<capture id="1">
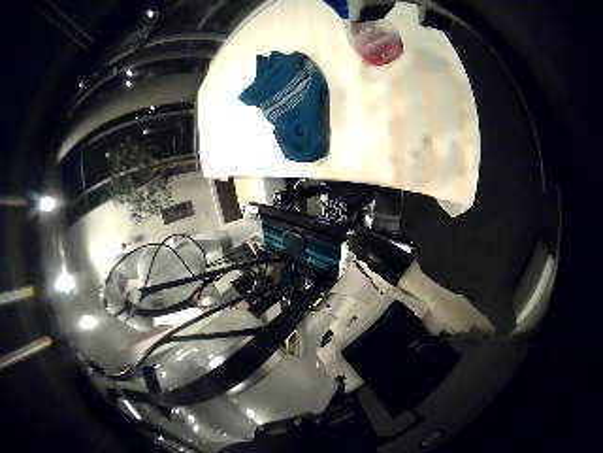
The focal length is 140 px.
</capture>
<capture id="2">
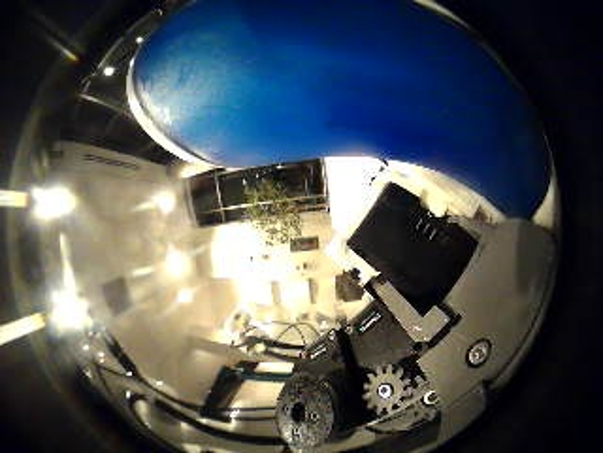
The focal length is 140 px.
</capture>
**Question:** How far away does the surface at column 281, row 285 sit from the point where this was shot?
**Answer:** 328.8 cm

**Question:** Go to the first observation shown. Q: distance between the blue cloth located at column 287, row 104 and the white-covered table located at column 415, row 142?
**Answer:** 31.7 cm

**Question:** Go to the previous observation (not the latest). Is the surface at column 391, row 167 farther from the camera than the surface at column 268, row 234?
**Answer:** no

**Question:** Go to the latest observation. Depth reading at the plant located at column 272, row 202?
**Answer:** 247.8 cm

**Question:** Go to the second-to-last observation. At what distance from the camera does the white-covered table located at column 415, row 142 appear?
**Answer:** 20.0 cm

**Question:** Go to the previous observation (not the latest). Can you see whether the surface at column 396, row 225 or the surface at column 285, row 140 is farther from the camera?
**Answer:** the surface at column 396, row 225

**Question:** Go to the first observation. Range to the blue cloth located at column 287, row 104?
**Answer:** 31.1 cm

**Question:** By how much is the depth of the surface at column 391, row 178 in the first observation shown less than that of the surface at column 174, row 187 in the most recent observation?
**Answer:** 249.1 cm

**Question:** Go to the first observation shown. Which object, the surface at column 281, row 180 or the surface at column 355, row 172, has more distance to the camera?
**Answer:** the surface at column 281, row 180

